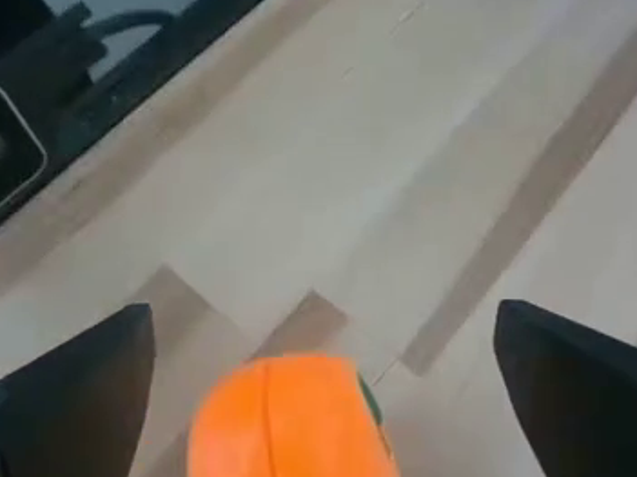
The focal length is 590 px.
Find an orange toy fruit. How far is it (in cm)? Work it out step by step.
Position in the image: (291, 445)
Edge pixels: (187, 449), (389, 449)
Apparent size = 389 - 187 = 202 px
Actual size: about 4.8 cm
Distance = focal length * actual size / apparent size = 590 * 4.8 / 202 = 14.0 cm
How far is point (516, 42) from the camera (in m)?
0.24
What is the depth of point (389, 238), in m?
0.20
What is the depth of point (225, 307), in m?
0.19
